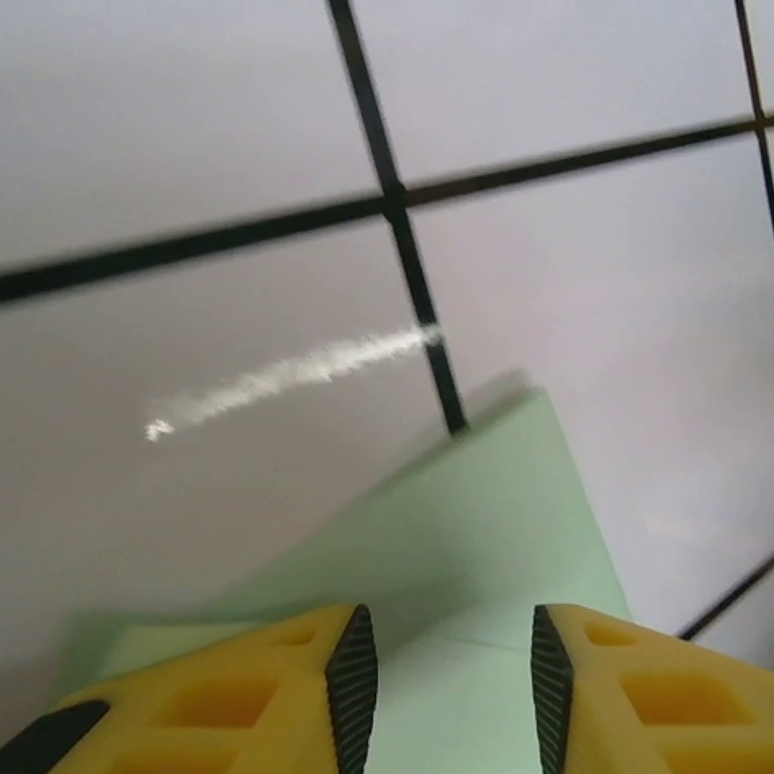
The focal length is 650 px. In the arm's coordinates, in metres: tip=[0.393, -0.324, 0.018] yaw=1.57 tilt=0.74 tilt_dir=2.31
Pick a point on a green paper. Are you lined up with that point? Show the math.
Green paper: pixel (477, 542)
Where the gripper would land, going straight down: (420, 616)
Offset right in the image ≈ 0.012 m
Offset up in the image ≈ 0.011 m
Image right, in the arm's axes = (cos(yaw), sin(yaw)) = (cos(1.57), sin(1.57)) = (0.001, 1.000)
Image up, in the arm's axes = (-sin(yaw), cos(yaw)) = (-1.000, 0.001)
Move = offset right × image right + offset up × image up = 0.012 × (0.001, 1.000) + 0.011 × (-1.000, 0.001) = (-0.011, 0.012) m
Target = tip + move = (0.393, -0.324) + (-0.011, 0.012) = (0.382, -0.312) m
Length of the move = √((-0.011)² + 0.012²) = 0.016 m
Lined up (within 0.02 m)? 0.016 < 0.02, so yes
